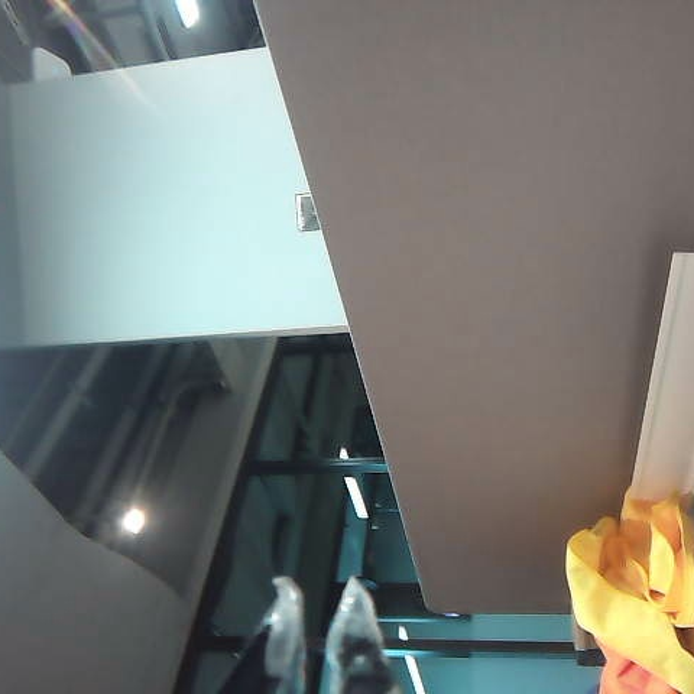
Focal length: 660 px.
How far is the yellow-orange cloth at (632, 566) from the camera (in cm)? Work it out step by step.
Real span ≈ 18.2 cm
Edge pixels: (627, 495), (641, 665)
Span in pixels = √((641 − 627)² + (665 − 495)²) = 171 px
Depth = focal length × real span / span in pixels = 660 × 18.2 / 171 = 70.2 cm
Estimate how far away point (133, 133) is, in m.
2.27
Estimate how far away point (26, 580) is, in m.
2.15
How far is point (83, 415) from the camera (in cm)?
329.8
